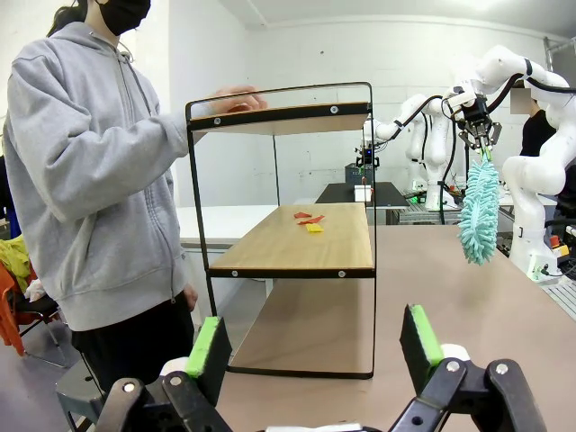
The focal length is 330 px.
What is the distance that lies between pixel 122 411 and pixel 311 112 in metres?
0.307

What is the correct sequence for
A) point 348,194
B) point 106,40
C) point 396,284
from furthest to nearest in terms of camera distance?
point 348,194 > point 396,284 > point 106,40

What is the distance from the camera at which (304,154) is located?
12.192ft

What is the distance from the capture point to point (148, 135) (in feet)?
1.324

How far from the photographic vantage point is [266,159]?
3771 mm

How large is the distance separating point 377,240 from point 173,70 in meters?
1.753

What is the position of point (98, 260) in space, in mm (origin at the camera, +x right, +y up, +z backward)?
(-301, -63, -458)

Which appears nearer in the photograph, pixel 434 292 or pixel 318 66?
pixel 434 292

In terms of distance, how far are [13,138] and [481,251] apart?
0.807m

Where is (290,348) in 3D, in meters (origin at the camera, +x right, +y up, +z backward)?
(0.004, -0.194, -0.471)

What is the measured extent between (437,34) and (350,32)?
106.7 cm

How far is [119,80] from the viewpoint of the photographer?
1.690ft

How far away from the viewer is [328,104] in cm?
31.5

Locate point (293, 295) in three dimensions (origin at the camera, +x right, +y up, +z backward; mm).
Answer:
(12, -150, -647)

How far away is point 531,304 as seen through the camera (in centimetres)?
48.7

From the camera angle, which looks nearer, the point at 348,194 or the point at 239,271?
the point at 239,271

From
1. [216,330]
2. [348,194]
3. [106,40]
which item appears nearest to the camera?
[216,330]

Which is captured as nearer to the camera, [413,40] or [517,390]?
[517,390]

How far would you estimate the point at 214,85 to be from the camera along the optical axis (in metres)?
2.610

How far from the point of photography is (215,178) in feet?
8.547

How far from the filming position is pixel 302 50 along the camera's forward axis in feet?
11.381

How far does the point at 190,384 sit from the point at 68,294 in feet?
1.594

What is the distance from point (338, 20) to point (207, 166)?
96.20 inches
